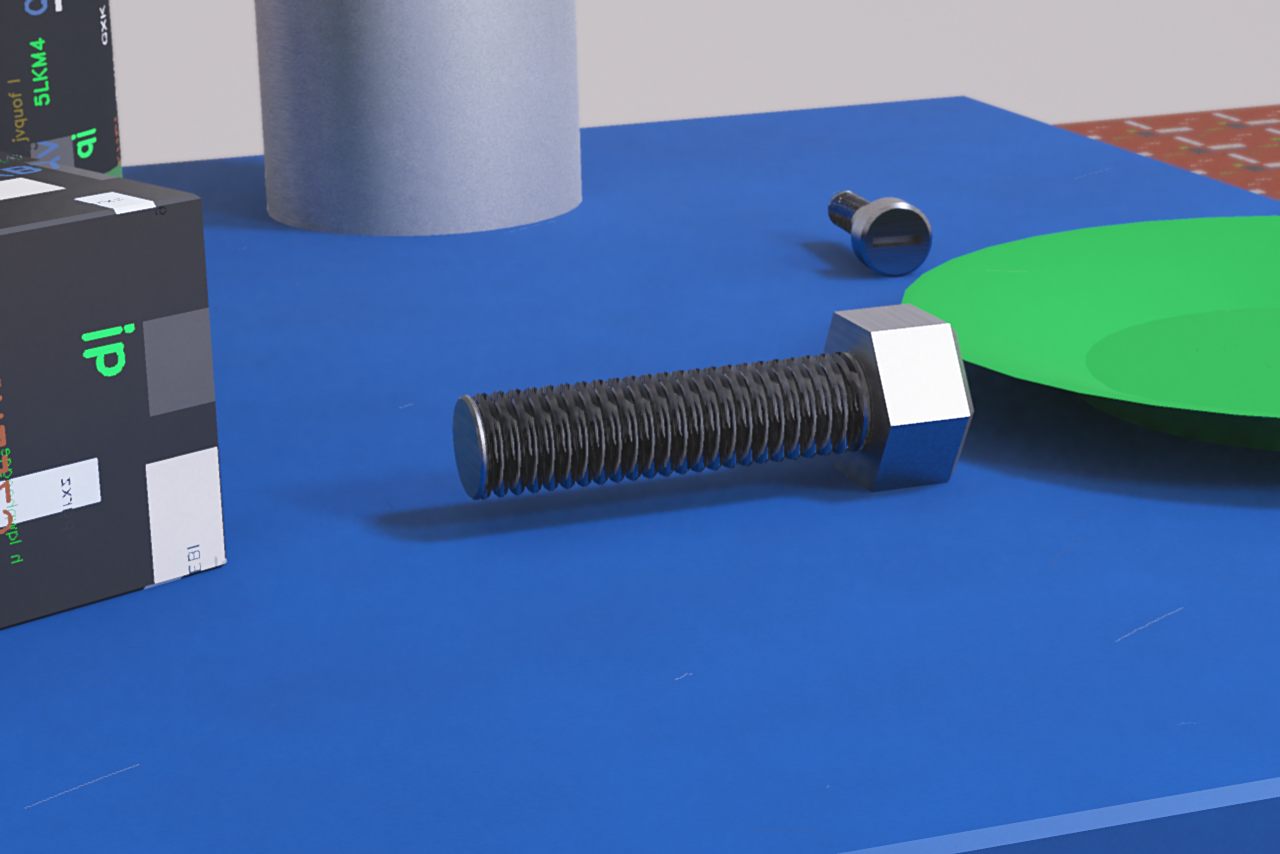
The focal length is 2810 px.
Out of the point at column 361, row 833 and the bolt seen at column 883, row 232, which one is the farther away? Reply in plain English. Ranking the point at column 361, row 833 and the bolt seen at column 883, row 232 by depth, the farther comes out as the bolt seen at column 883, row 232.
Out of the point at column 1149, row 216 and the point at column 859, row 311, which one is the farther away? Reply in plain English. Ranking the point at column 1149, row 216 and the point at column 859, row 311 by depth, the farther comes out as the point at column 1149, row 216.
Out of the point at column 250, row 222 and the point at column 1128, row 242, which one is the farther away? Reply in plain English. Ranking the point at column 250, row 222 and the point at column 1128, row 242 by depth, the farther comes out as the point at column 250, row 222.
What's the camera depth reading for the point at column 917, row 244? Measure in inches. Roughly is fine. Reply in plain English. The z-distance from the camera to the point at column 917, row 244 is 28 inches.
